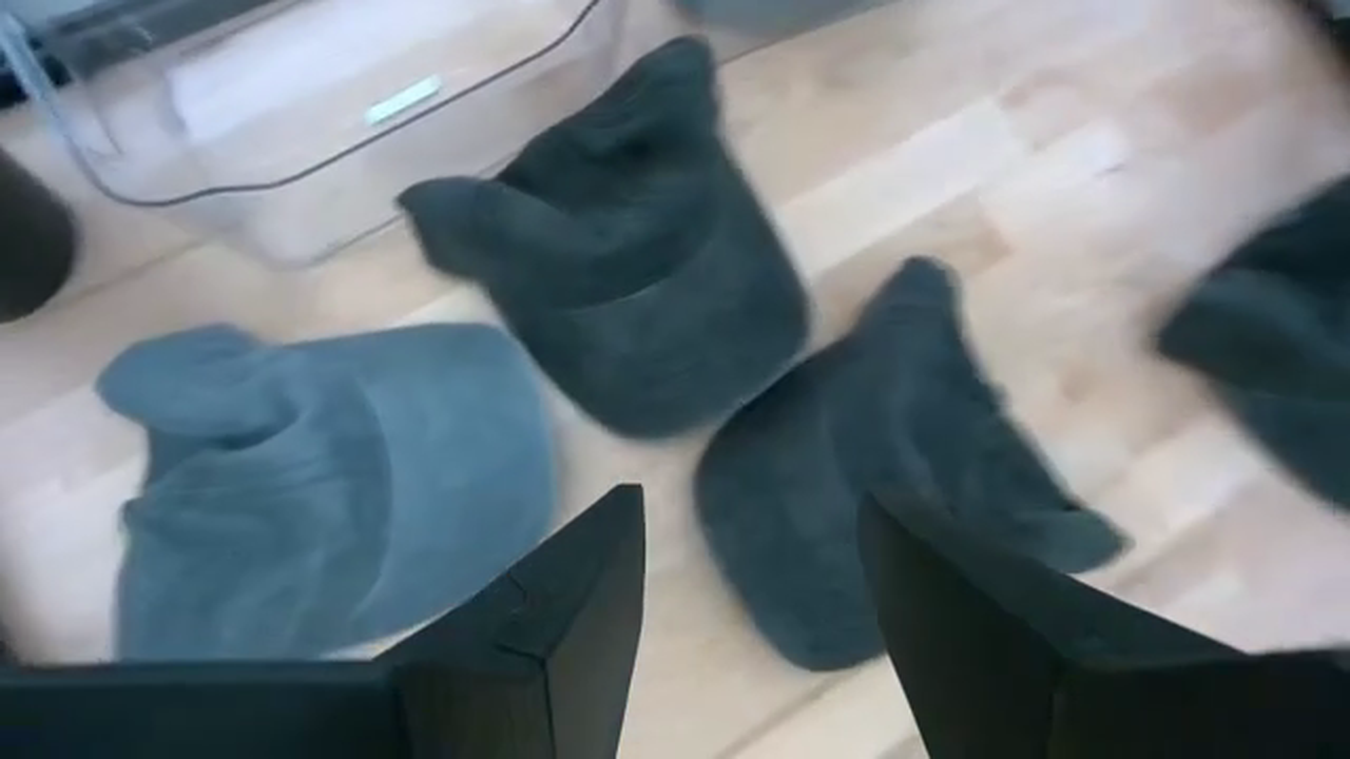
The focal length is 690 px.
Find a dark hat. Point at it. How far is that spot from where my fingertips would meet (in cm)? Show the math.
Where the fingertips would meet: pixel (744, 505), depth ≈ 11.0 cm
Dark hat: pixel (882, 418), depth ≈ 33.5 cm
Forward = object depth - fingertip depth = 33.5 - 11.0 = 22.5 cm
Right of the fingertips ≈ 8.9 cm
Down from the fingertips ≈ -0.3 cm
Straight-line distance = √(forward² + right² + down²) = √(22.5² + 8.9² + (-0.3)²) = 24.2 cm
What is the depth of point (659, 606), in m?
0.37
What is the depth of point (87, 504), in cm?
35.7
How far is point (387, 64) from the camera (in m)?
0.41
